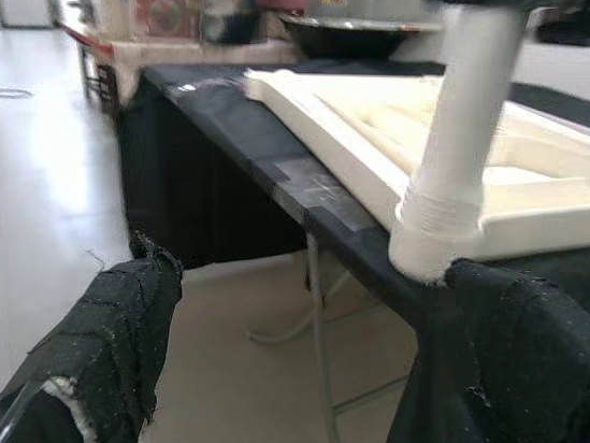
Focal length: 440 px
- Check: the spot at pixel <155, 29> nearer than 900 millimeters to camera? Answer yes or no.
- no
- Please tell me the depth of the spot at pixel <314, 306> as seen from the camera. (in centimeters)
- 86.8 centimeters
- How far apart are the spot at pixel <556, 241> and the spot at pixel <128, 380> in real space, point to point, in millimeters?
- 356 millimeters
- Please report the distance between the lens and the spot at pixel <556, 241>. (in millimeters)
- 342 millimeters
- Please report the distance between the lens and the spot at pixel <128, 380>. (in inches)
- 2.9 inches
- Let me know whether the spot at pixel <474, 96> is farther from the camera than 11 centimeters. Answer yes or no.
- yes
